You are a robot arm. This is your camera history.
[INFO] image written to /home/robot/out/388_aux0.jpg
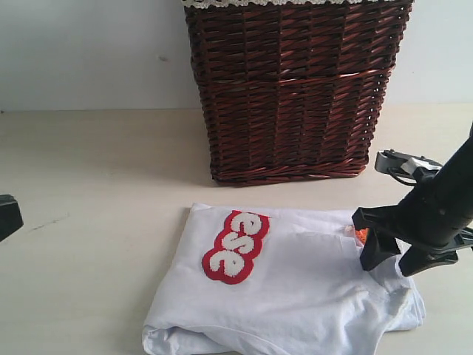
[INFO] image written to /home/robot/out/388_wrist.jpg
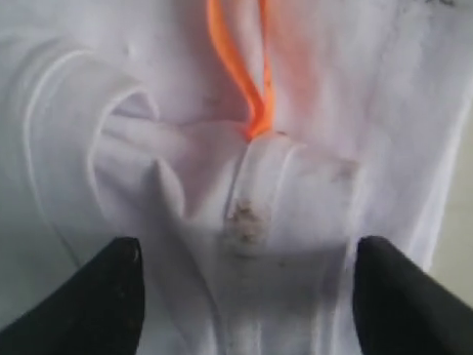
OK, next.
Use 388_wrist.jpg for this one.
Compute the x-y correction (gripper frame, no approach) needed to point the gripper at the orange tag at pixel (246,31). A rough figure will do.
0 centimeters left / 5 centimeters up.
